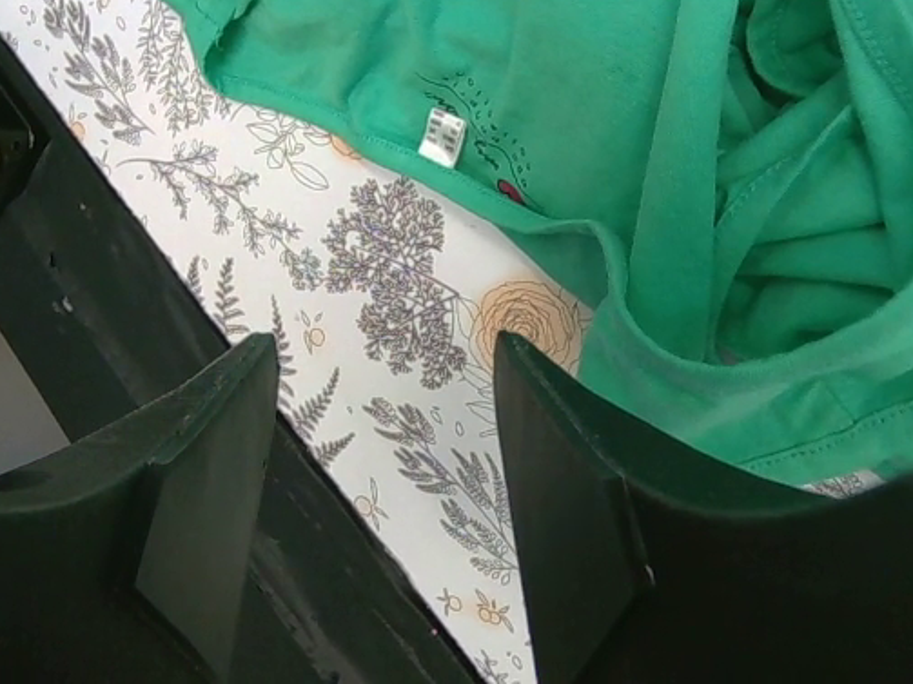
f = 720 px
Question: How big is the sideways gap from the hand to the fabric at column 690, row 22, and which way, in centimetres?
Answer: 7.0 cm to the right

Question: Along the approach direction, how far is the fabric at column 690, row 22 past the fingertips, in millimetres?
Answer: 65 mm

